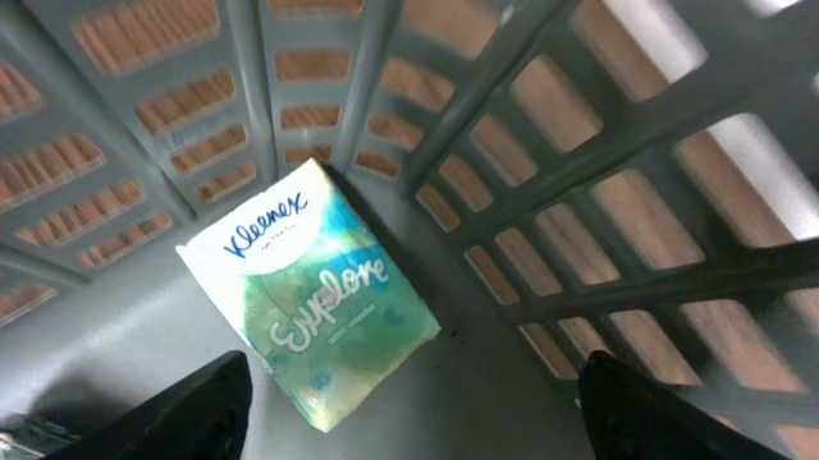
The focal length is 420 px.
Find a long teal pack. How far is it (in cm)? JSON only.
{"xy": [309, 288], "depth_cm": 13.5}
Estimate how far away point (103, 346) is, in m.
0.134
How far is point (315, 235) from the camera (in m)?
0.139
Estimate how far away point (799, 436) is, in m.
0.095
